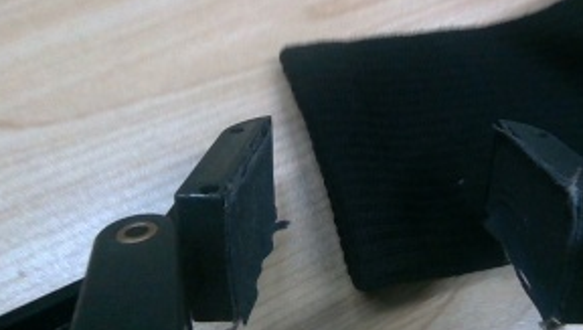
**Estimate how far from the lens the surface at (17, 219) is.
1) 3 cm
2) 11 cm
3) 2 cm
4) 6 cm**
2

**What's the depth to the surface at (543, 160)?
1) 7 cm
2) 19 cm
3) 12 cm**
1

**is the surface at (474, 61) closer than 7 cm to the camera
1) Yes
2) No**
2

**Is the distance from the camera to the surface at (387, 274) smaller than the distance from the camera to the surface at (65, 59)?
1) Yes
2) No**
1

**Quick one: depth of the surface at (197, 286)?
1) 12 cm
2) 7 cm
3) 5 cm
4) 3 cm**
2

